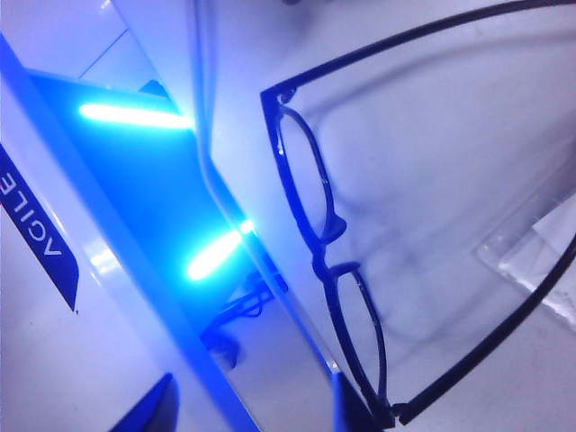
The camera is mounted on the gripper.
the spot at pixel (x=143, y=308) range from camera:
25.8 cm.
estimated depth of the spot at pixel (x=346, y=246):
21.0 cm.
distance camera to the spot at pixel (x=22, y=83):
26.2 cm.
measured depth of the spot at pixel (x=382, y=109):
18.9 cm.
3D dist the spot at pixel (x=143, y=308) to the spot at pixel (x=76, y=157):
10.8 cm.
the spot at pixel (x=77, y=33) observed depth:
104.3 cm.
